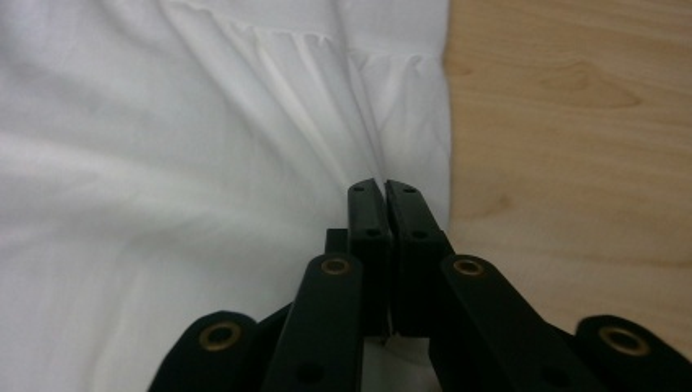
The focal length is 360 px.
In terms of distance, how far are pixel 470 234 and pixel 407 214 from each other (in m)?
0.04

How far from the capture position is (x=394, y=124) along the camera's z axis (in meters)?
0.15

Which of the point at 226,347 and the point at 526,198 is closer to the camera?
the point at 226,347

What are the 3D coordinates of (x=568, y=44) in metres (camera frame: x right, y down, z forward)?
(0.102, -0.068, 0.160)

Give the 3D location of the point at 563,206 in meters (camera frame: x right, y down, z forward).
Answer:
(0.075, 0.004, 0.121)

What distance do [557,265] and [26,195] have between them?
18.5 cm

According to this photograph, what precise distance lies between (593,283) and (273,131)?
0.13m

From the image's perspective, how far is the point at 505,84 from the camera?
148 millimetres

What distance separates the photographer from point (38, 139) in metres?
0.14

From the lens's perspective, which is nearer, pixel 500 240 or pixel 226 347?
pixel 226 347

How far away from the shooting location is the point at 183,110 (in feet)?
0.53

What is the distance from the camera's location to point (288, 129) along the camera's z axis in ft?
0.51

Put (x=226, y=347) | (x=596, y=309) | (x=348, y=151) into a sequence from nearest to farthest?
(x=226, y=347) < (x=596, y=309) < (x=348, y=151)

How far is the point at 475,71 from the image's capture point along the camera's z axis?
0.15 metres

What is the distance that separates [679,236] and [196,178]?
173 mm

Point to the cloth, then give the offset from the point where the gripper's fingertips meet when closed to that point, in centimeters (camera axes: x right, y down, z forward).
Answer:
(245, 164), offset (-5.0, -2.0, 3.5)

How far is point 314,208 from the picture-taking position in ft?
0.45

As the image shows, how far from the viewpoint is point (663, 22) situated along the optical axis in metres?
0.17
